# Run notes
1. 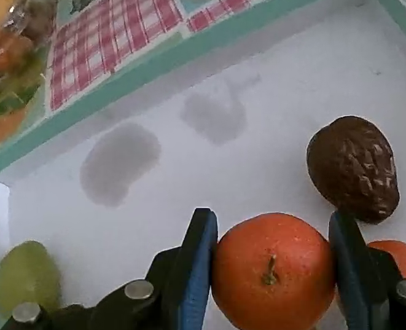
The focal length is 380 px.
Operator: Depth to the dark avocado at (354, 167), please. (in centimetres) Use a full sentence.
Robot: The z-distance from the camera to the dark avocado at (354, 167) is 13.6 centimeters.
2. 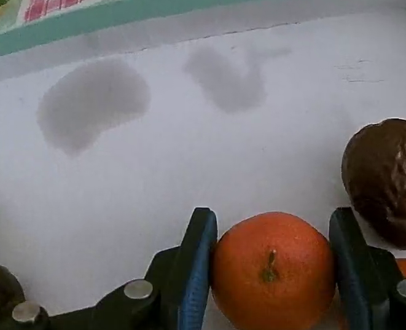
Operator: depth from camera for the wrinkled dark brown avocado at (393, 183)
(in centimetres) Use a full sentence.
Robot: The camera sees the wrinkled dark brown avocado at (393, 183) at a depth of 11.0 centimeters.
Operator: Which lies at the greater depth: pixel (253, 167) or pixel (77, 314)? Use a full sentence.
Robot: Between pixel (253, 167) and pixel (77, 314), the more distant from the lens is pixel (253, 167).
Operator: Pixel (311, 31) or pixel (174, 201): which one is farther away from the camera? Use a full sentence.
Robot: When pixel (311, 31) and pixel (174, 201) are compared by camera distance, the farther is pixel (311, 31).
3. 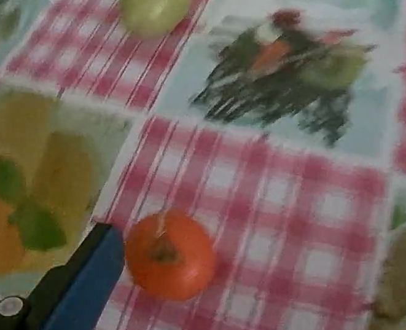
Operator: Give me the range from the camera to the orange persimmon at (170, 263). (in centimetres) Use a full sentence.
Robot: In this image, the depth of the orange persimmon at (170, 263) is roughly 13.6 centimeters.
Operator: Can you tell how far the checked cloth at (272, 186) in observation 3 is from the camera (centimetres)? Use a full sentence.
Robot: The checked cloth at (272, 186) in observation 3 has a depth from the camera of 17.0 centimeters.
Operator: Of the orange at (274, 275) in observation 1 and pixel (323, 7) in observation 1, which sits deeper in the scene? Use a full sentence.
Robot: Checking the orange at (274, 275) in observation 1 against pixel (323, 7) in observation 1, the farther from the camera turns out to be pixel (323, 7) in observation 1.
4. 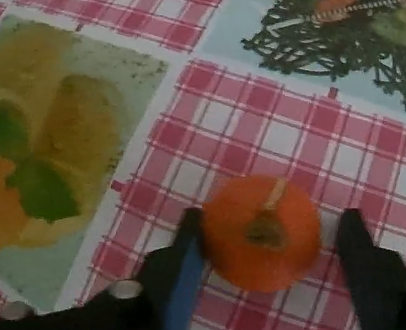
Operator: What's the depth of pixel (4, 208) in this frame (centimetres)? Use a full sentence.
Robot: The camera is separated from pixel (4, 208) by 15.0 centimeters.
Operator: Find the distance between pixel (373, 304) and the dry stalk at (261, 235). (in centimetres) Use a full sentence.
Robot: The dry stalk at (261, 235) lies at a distance from pixel (373, 304) of about 3.7 centimeters.
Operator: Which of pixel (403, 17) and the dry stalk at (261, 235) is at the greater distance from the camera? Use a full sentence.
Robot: Of pixel (403, 17) and the dry stalk at (261, 235), the more remote from the camera is pixel (403, 17).
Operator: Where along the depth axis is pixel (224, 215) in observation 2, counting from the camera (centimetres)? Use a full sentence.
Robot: Relative to the camera, pixel (224, 215) in observation 2 sits at a depth of 14.3 centimeters.
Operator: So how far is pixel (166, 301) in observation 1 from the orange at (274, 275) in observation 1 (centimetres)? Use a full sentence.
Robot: Taking depth into account, pixel (166, 301) in observation 1 and the orange at (274, 275) in observation 1 are 3.1 centimeters apart.
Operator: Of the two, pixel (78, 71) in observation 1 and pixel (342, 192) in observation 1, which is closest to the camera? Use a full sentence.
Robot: The nearer to the camera, of pixel (78, 71) in observation 1 and pixel (342, 192) in observation 1, is pixel (342, 192) in observation 1.
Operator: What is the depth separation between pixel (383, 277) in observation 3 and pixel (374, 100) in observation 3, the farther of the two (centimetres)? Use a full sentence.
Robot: Along the viewing axis, pixel (374, 100) in observation 3 lies beyond pixel (383, 277) in observation 3 by 3.4 centimeters.
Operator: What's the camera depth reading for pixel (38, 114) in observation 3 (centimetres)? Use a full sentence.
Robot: Along the camera's viewing axis, pixel (38, 114) in observation 3 is 21.5 centimeters out.
